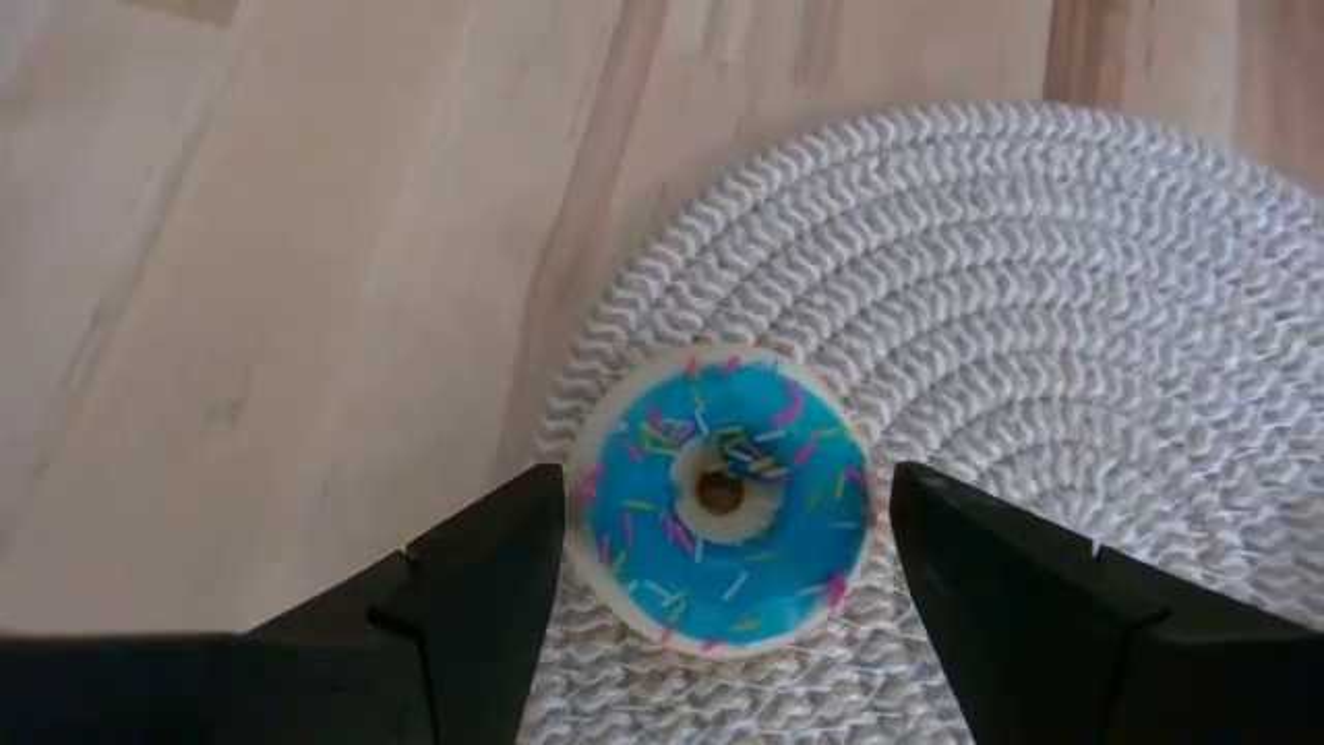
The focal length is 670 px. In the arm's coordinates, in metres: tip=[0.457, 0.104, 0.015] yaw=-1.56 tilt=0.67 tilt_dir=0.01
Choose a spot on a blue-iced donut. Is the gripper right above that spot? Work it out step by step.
Blue-iced donut: pixel (714, 468)
Going straight down, the gripper lands at: (739, 489)
Gap right in the picture ≈ -0.004 m
Gap up in the picture ≈ 0.002 m
Picture right, in the arm's axes = (cos(yaw), sin(yaw)) = (cos(-1.56), sin(-1.56)) = (0.011, -1.000)
Picture up, in the arm's axes = (-sin(yaw), cos(yaw)) = (1.000, 0.011)
Move = gap right × picture right + gap up × picture up = -0.004 × (0.011, -1.000) + 0.002 × (1.000, 0.011) = (0.002, 0.004) m
New position = tip + move = (0.457, 0.104) + (0.002, 0.004) = (0.459, 0.108) m
Distance to move = √(0.002² + 0.004²) = 0.004 m
Lined up (within 0.02 m)? 0.004 < 0.02, so yes
